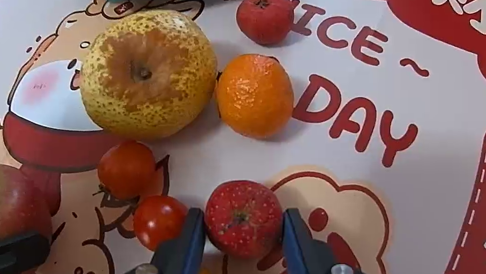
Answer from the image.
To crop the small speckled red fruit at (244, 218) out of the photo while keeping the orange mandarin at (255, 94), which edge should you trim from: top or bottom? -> bottom
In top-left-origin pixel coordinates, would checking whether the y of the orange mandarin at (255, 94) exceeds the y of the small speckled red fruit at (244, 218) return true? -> no
